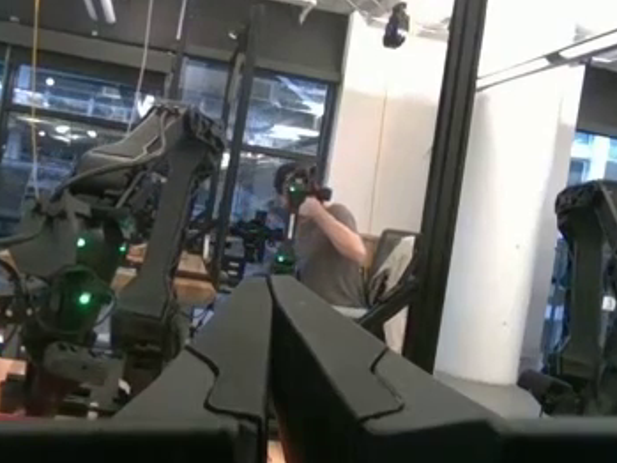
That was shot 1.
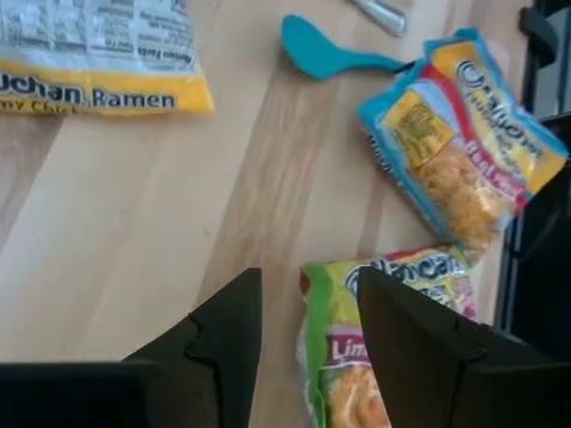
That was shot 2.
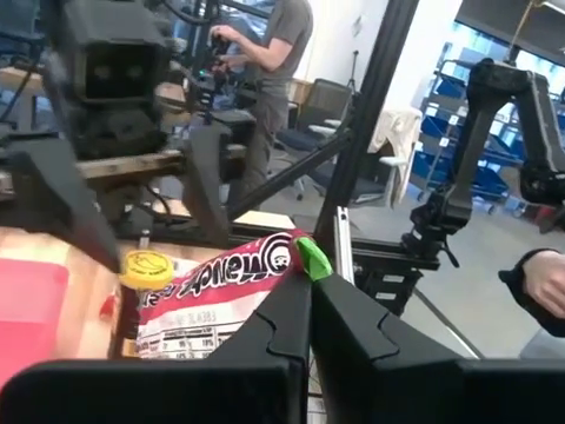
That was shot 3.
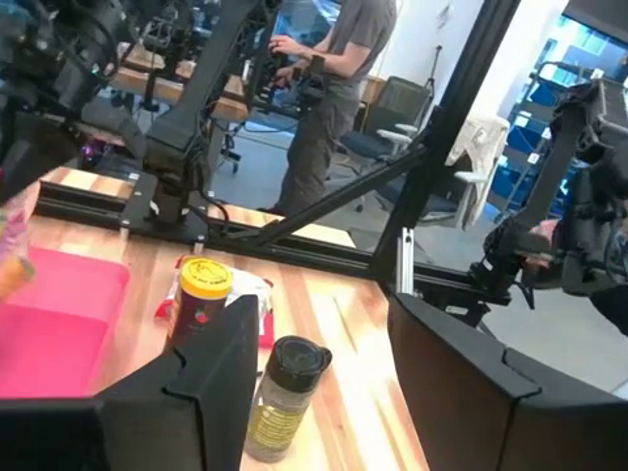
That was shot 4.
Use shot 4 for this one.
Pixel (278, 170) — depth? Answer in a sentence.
The camera depth at pixel (278, 170) is 3.7 metres.

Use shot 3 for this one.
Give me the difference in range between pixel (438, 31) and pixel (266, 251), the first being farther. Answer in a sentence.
Compared with pixel (266, 251), pixel (438, 31) is farther from the lens by 3.5 metres.

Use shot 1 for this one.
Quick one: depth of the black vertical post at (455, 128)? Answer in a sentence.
In camera coordinates, the black vertical post at (455, 128) has a depth of 0.8 metres.

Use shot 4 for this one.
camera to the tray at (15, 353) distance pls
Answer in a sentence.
From the lens, the tray at (15, 353) is about 0.4 metres away.

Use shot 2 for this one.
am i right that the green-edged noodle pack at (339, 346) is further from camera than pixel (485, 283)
no

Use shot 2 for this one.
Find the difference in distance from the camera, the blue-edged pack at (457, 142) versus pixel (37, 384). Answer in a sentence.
From the viewpoint, the blue-edged pack at (457, 142) is farther than pixel (37, 384) by approximately 0.2 metres.

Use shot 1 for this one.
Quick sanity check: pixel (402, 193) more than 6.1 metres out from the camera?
no

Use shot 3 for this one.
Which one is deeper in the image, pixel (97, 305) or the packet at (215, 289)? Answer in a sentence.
Out of the packet at (215, 289) and pixel (97, 305), the one further from the camera is pixel (97, 305).

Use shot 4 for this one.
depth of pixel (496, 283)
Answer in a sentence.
Looking through the camera, pixel (496, 283) is about 0.8 metres away.

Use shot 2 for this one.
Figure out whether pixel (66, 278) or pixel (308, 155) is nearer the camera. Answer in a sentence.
Comparing how far pixel (308, 155) and pixel (66, 278) are from the camera, the nearer is pixel (66, 278).

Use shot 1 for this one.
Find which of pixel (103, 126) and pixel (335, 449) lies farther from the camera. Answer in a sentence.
Looking at pixel (103, 126) and pixel (335, 449), the one further back is pixel (103, 126).

